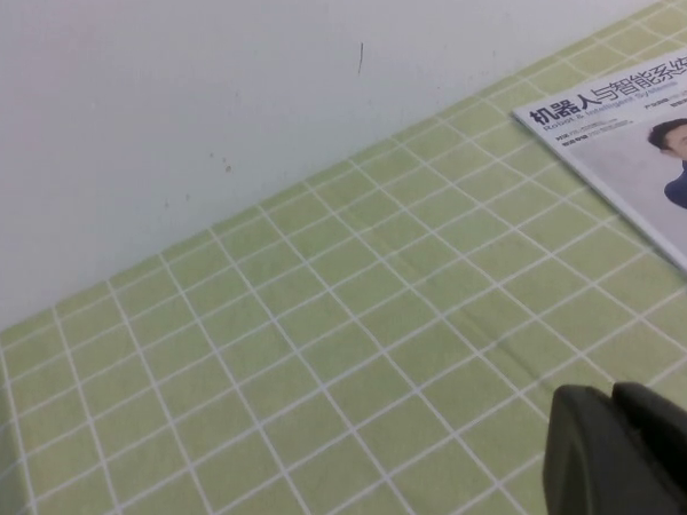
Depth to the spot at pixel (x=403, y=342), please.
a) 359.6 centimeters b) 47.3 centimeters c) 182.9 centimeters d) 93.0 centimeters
b
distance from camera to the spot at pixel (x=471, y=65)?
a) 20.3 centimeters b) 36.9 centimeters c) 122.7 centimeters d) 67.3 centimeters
d
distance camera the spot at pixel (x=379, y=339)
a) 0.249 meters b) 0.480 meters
b
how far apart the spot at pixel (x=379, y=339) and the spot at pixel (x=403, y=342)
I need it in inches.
0.7 inches
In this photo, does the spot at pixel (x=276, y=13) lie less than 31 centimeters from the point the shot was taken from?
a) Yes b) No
b
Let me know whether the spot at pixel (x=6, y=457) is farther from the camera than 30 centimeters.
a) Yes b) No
a
